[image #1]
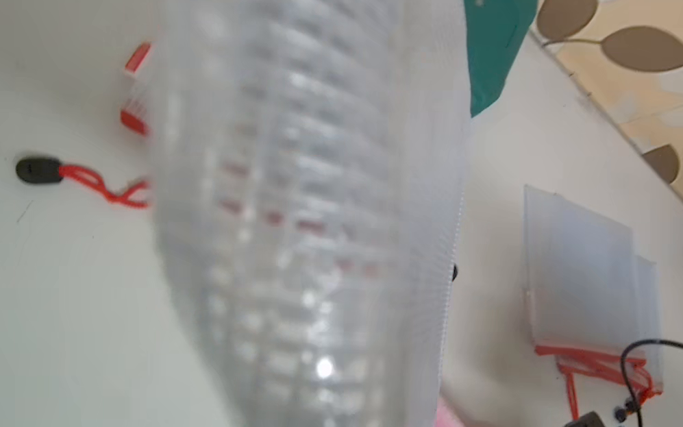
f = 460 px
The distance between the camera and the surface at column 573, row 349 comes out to 49 cm.
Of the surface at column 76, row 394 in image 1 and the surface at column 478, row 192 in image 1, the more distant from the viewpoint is the surface at column 478, row 192 in image 1.
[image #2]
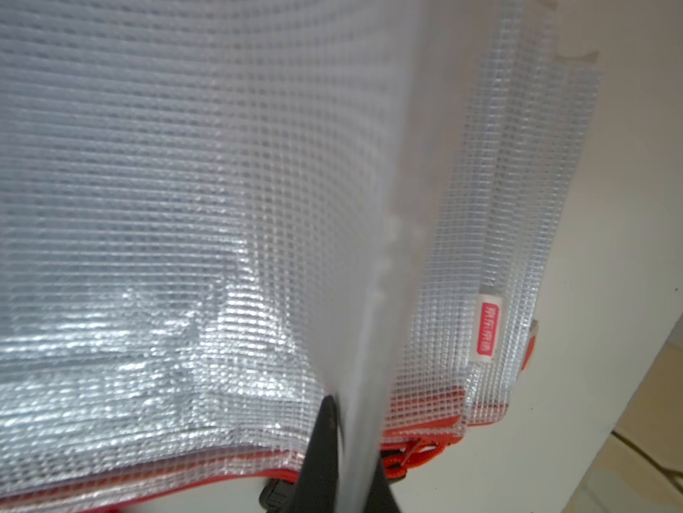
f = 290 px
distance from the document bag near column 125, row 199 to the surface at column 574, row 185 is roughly 18 cm
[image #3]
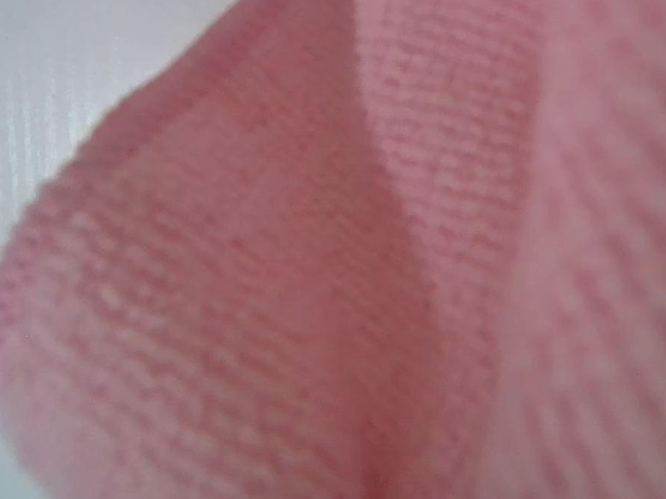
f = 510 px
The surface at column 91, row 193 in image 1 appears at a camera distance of 29 cm.
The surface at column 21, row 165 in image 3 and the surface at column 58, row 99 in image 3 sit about 2 cm from each other.
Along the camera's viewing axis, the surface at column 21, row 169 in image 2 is 7 cm out.
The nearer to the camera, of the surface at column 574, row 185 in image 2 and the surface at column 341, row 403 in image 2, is the surface at column 341, row 403 in image 2.
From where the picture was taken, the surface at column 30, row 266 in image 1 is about 27 cm away.
